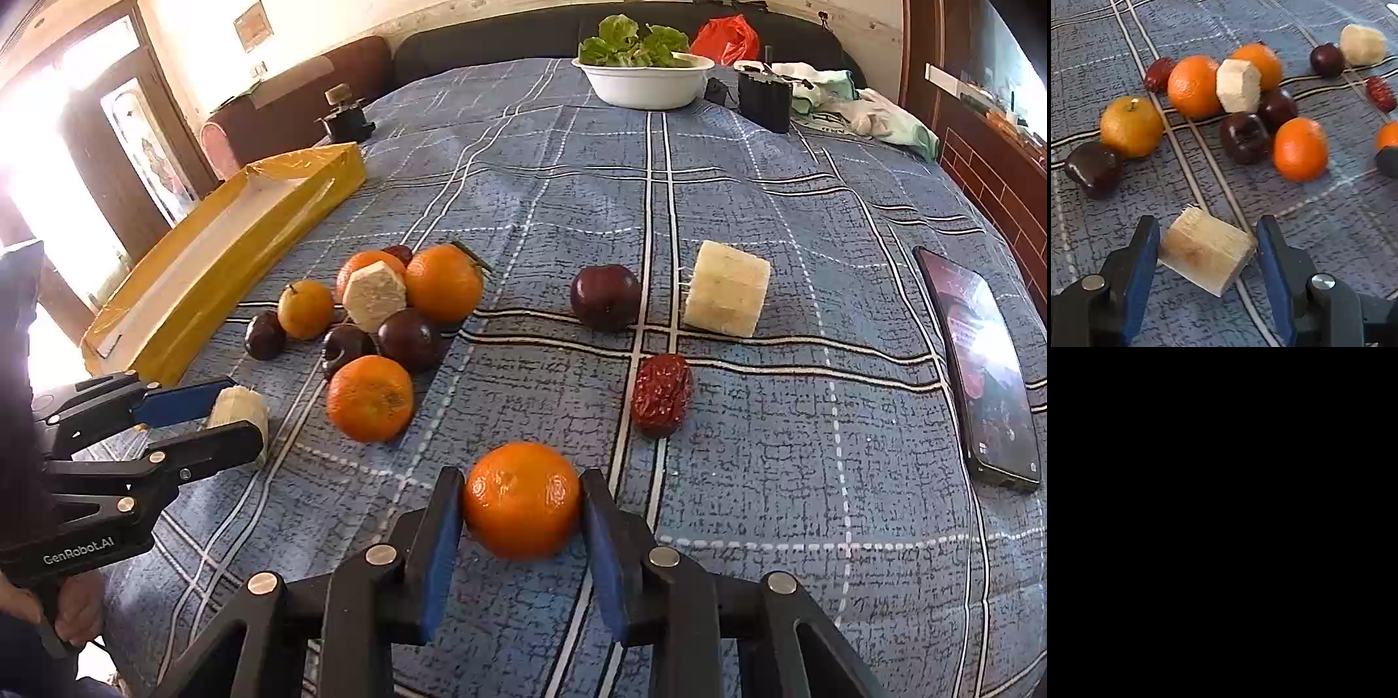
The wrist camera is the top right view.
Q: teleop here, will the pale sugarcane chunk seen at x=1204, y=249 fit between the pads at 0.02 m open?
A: no
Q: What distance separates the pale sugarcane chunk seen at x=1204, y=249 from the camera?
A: 0.11 m
